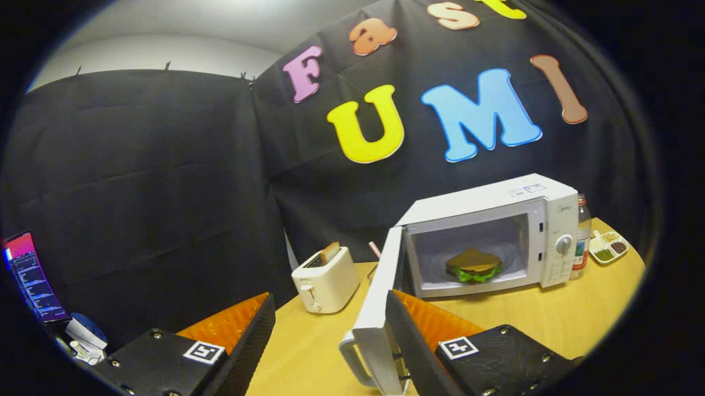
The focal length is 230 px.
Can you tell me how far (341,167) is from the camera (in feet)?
3.102

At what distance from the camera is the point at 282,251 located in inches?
42.58

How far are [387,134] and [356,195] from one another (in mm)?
309

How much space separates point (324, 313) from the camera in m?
0.567

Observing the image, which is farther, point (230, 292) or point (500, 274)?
point (230, 292)

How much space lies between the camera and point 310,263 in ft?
1.981

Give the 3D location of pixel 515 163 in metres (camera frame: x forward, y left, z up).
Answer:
(0.606, -0.549, 0.139)

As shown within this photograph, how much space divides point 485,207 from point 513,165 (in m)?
0.377

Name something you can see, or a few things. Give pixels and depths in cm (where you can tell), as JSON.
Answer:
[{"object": "microwave door", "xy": [380, 308]}, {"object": "sandwich", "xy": [474, 265], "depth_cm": 45.4}]

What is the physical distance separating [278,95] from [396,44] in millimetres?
684

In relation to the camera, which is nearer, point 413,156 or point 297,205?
point 413,156

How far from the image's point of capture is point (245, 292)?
862mm

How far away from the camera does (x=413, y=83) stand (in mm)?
731

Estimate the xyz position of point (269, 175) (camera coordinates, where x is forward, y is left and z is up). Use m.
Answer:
(1.136, 0.435, 0.140)

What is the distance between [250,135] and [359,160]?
2.092 ft

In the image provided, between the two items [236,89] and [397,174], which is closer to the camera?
[397,174]

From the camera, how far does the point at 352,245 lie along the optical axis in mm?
986

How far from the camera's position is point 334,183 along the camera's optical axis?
97.5cm
